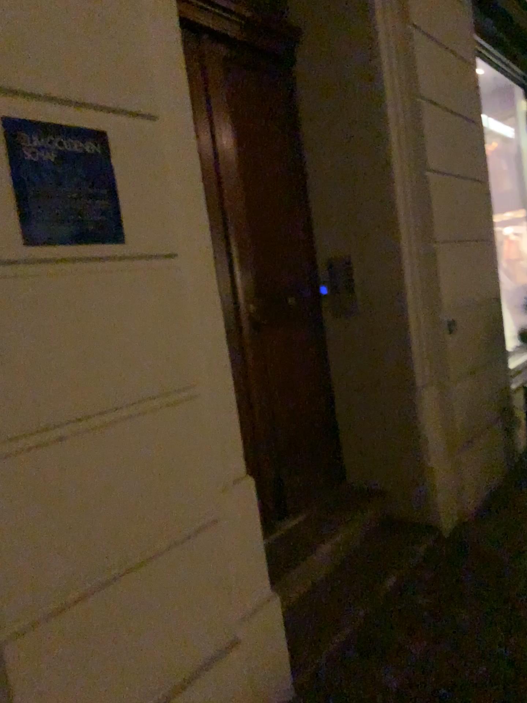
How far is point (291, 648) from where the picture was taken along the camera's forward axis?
2.14m

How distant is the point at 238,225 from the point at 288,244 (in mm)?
435

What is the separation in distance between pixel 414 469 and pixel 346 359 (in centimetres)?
69

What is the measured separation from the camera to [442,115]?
347 cm

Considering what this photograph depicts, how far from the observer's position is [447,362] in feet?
11.0

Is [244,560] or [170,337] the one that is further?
[244,560]

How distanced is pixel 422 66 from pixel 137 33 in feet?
7.09

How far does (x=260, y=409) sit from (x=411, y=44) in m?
2.12

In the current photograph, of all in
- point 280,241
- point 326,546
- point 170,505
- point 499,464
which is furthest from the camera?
point 499,464

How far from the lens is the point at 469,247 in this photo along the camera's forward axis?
12.1 feet

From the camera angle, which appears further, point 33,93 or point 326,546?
point 326,546

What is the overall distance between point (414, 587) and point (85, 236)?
6.63 feet

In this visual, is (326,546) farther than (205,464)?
Yes

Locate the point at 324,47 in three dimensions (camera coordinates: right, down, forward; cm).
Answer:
(32, -155, 308)

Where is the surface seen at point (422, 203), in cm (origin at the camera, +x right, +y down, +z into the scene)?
(88, -77, 322)

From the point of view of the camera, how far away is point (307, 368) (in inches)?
129

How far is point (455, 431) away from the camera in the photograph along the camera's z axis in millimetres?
3371

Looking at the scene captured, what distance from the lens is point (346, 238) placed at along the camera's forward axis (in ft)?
10.4

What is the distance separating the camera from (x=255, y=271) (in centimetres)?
298

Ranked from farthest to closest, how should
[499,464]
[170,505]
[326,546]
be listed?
[499,464] > [326,546] > [170,505]

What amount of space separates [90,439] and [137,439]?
14 centimetres

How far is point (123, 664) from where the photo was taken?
1.44 m

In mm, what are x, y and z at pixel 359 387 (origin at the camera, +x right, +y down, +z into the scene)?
(538, 240, 3250)
